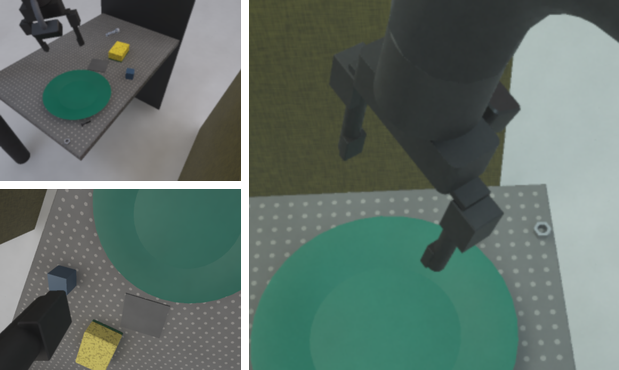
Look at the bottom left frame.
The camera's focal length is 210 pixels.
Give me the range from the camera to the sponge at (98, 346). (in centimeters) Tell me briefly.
41.4 centimeters from the camera.

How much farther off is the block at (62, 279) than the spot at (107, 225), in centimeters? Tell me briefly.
5.1 centimeters behind.

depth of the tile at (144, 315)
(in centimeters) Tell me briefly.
39.0 centimeters.

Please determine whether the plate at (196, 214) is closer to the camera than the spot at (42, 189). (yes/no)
yes

